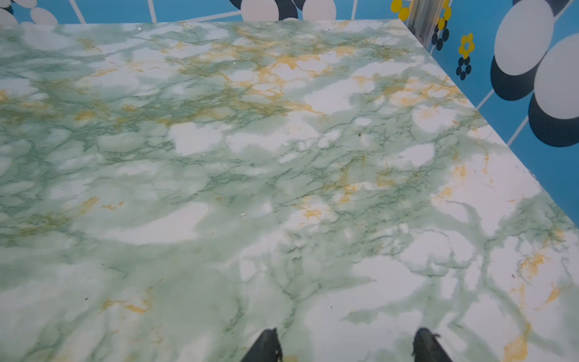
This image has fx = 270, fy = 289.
Operator: Depth reading at pixel <256, 293>, in cm?
Robot: 17.7
Operator: Distance of pixel <427, 217> relative to pixel <70, 27>, in cm?
Robot: 46.4
Operator: For this image, determine the depth of pixel <389, 260>. Measure in cm.
Robot: 18.2
Operator: What's the depth to pixel <70, 27>, in cm?
Robot: 39.4
Operator: Tell me how far into the scene pixel <140, 72> sits, measured from the camera. Measure in cm.
Robot: 33.3
Operator: How far do you reckon pixel <352, 78> is from pixel <311, 185>, in cm?
Robot: 16.5
Operator: Verify: pixel <352, 78> has smaller depth from the camera than pixel <427, 217>. (yes/no)
Robot: no
Operator: Please report the distance between the lens and pixel <311, 185>. Measure in cm.
Robot: 22.7
